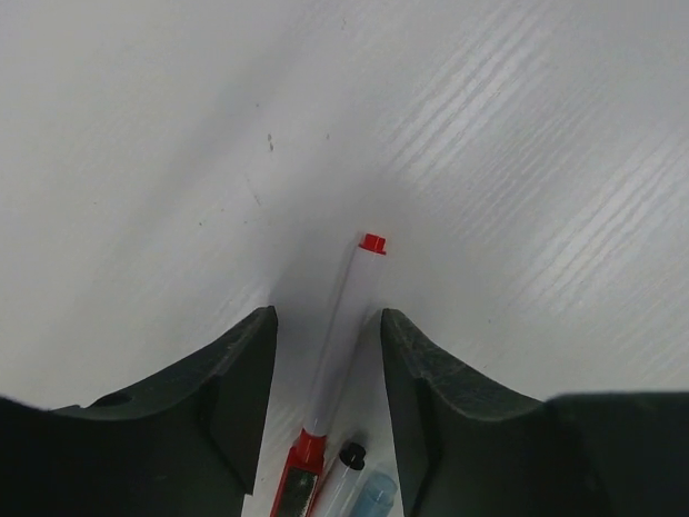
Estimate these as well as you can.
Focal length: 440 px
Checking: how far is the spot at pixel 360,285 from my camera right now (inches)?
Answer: 5.8 inches
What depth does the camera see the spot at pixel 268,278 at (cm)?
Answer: 14.8 centimeters
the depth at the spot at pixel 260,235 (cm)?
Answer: 14.6 centimeters
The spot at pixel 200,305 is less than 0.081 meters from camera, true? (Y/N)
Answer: N
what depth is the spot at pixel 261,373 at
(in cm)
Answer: 13.0 centimeters
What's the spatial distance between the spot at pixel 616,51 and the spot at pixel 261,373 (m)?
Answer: 0.146 meters
